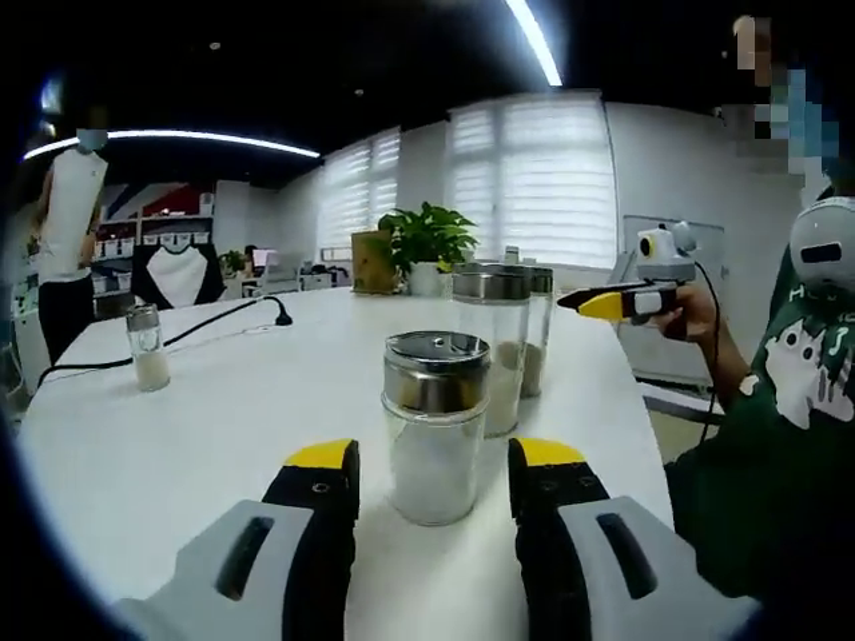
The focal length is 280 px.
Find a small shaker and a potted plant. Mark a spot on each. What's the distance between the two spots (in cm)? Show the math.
Small shaker: pixel (434, 370), depth ≈ 9.6 cm
Potted plant: pixel (432, 237), depth ≈ 99.2 cm
Gap in the image plane ≈ 31.0 cm
Depth gap = 99.2 - 9.6 = 89.6 cm
Straight-line distance = sqrt(gap in the image plane^2 + depth gap^2) = sqrt(31.0^2 + 89.6^2) = 94.8 cm
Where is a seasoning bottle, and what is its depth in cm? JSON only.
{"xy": [490, 294], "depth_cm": 17.4}
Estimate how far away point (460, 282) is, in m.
0.184
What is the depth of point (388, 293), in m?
1.072
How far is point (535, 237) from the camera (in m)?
2.345
